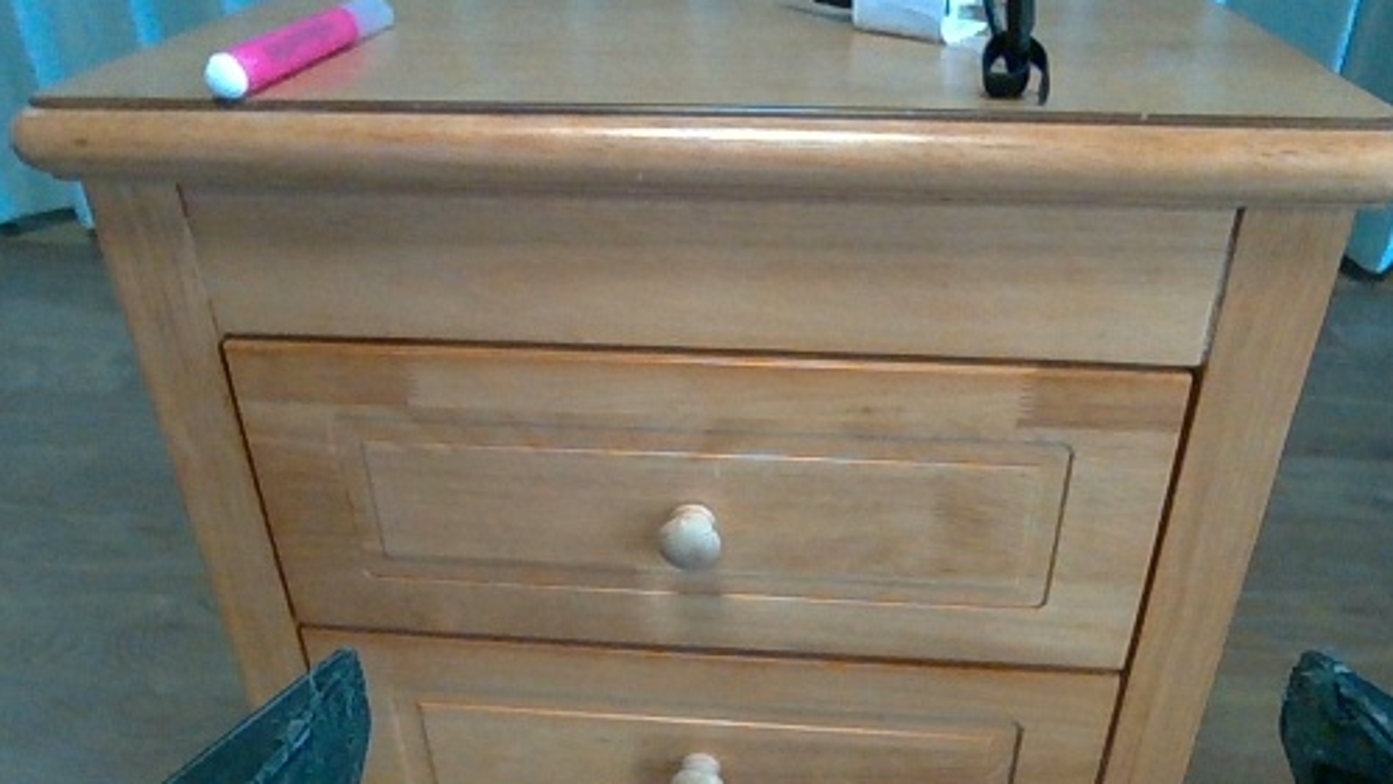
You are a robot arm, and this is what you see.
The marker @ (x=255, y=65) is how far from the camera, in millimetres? 384
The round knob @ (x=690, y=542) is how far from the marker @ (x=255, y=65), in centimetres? 23.5
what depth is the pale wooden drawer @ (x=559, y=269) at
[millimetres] 401
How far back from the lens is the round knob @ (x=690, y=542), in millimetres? 441
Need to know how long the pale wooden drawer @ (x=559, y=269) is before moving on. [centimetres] 36.6
